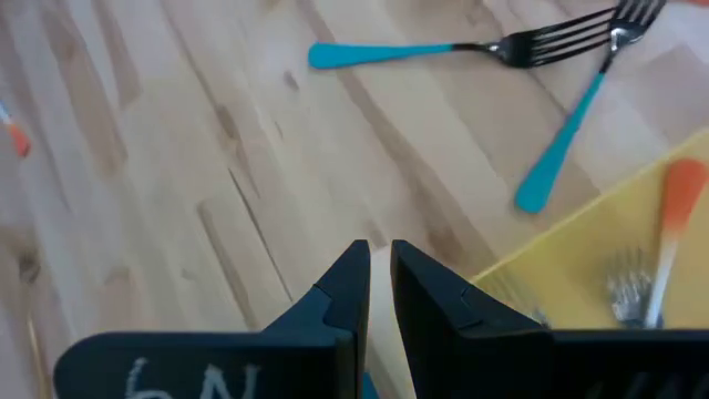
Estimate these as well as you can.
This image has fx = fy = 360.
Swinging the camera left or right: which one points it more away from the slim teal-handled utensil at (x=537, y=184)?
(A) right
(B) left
(B)

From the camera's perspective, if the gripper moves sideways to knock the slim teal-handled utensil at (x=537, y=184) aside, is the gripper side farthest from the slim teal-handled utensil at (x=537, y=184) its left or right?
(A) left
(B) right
(A)

